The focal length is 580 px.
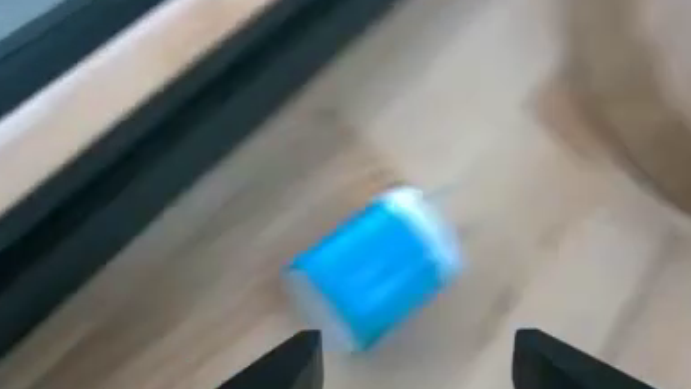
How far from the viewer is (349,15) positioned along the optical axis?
6.61 inches

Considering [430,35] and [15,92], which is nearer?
[430,35]

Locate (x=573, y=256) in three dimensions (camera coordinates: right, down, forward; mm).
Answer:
(76, 21, 191)

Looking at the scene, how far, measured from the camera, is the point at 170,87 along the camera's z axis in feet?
0.467

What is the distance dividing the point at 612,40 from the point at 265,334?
14.7 cm

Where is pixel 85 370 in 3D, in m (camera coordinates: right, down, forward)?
(-0.061, 0.041, 0.136)

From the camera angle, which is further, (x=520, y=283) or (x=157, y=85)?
(x=520, y=283)

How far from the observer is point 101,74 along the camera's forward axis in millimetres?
157

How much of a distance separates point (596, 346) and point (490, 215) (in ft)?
0.185

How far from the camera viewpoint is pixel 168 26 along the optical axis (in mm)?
167

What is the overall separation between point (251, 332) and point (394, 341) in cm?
4.1

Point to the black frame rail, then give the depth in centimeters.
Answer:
(132,134), 13.6 centimeters

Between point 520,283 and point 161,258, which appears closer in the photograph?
point 161,258

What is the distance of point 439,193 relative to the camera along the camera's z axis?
0.181 meters

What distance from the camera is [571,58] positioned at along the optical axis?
21.3 centimetres

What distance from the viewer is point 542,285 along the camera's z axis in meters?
0.184

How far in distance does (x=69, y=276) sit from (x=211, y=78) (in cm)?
5.6

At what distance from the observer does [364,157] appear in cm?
17.6
